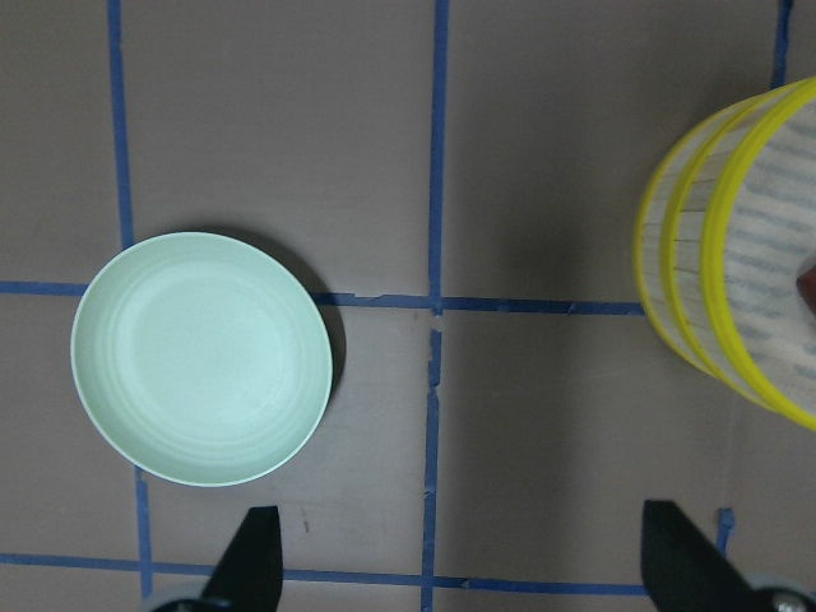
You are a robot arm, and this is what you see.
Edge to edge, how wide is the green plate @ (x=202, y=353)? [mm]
199 mm
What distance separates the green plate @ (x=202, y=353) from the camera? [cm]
47.4 cm
